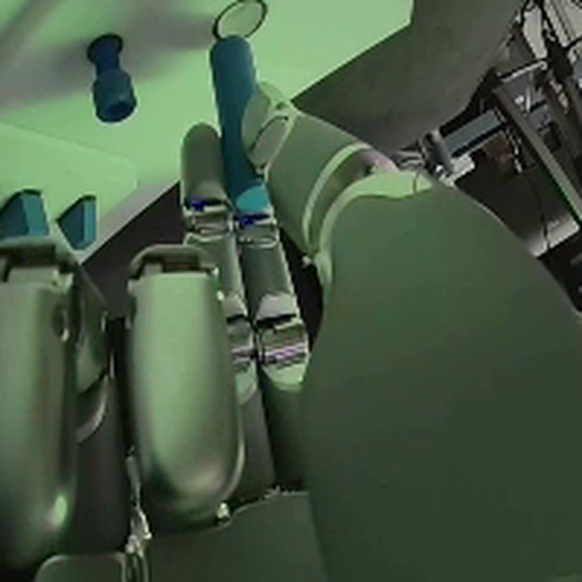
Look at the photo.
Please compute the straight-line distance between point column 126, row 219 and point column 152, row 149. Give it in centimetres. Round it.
9 centimetres

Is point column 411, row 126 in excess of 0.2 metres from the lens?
Yes

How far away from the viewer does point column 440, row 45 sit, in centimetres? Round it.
28 centimetres

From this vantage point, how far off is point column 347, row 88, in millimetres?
272 millimetres

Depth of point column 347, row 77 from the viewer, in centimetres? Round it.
25 centimetres

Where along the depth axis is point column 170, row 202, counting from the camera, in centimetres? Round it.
29 centimetres

